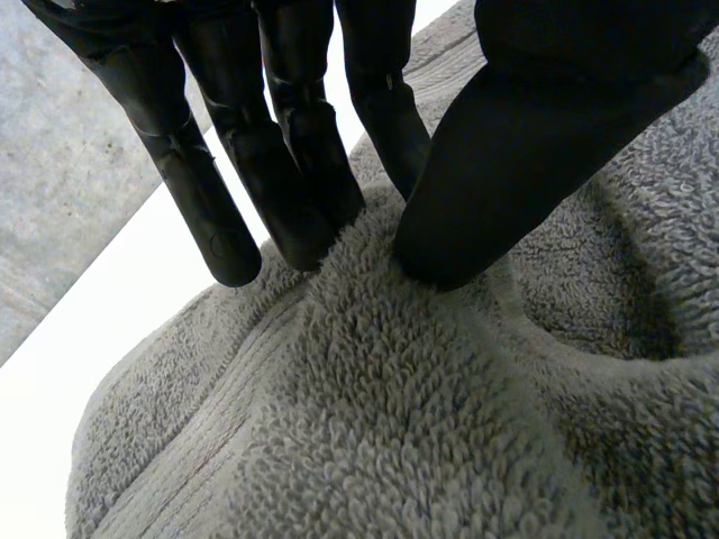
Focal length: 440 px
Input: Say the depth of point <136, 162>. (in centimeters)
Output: Approximately 59.6 cm.
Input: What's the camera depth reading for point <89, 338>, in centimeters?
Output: Approximately 38.3 cm.
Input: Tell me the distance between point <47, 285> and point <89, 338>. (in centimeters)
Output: ~18.8 cm
